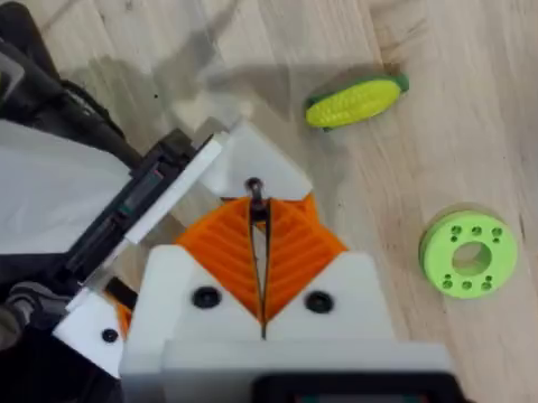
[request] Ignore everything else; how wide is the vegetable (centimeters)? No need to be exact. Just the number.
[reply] 4
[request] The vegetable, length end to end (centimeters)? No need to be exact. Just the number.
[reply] 9
